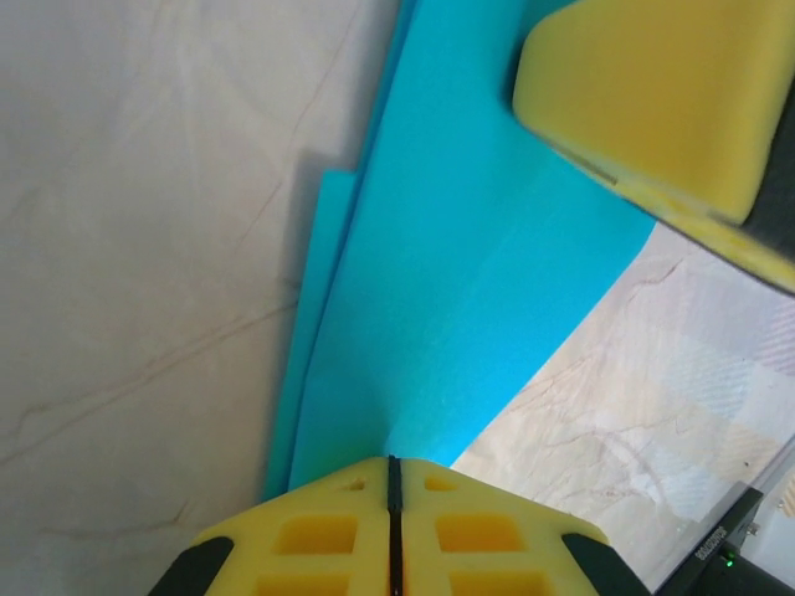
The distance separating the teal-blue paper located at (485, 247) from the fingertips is 48 millimetres.
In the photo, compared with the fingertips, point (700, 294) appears higher.
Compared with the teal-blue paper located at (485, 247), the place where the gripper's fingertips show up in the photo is lower.
